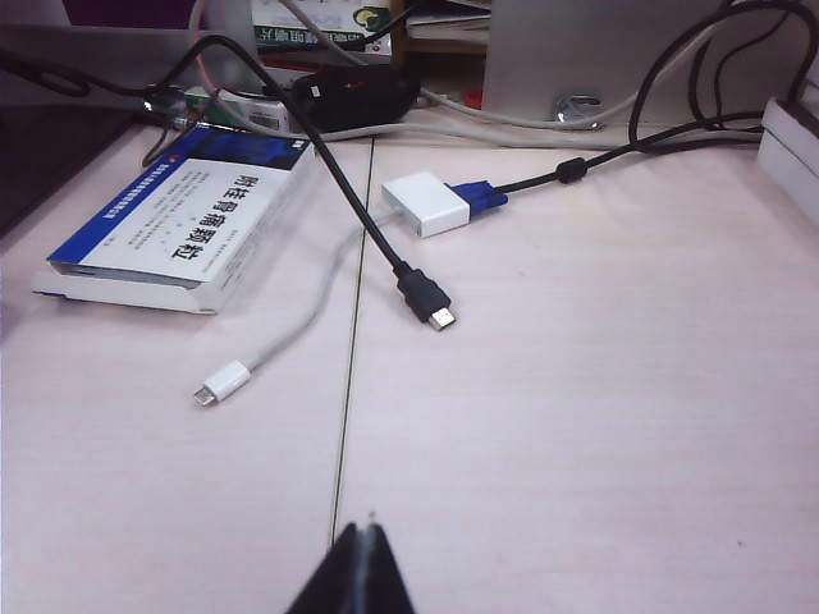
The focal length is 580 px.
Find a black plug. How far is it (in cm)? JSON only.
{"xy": [429, 301], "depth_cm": 32.1}
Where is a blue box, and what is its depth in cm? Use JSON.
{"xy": [181, 218], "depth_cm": 36.1}
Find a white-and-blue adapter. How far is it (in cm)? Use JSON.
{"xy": [435, 201], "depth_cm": 40.0}
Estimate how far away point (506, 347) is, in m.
0.313
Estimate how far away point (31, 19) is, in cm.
47.5
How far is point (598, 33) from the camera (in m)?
0.489
